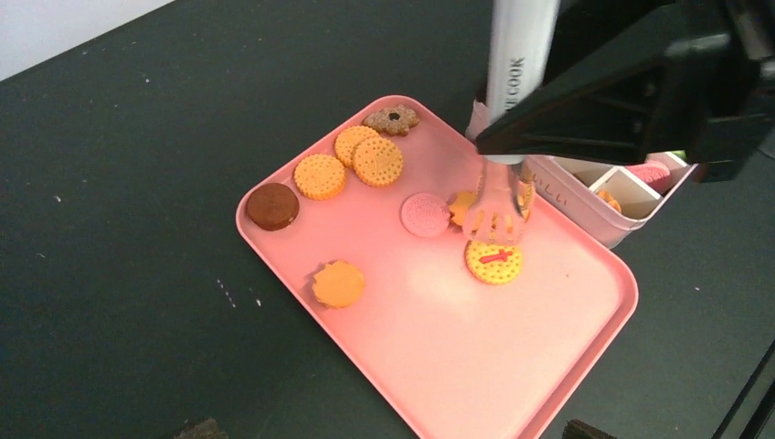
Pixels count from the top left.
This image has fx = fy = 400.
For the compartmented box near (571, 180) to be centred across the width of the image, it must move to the left.
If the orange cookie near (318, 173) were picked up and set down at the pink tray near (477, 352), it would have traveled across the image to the right.
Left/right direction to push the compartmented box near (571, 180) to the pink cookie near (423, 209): left.
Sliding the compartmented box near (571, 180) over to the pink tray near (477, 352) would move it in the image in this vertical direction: down.
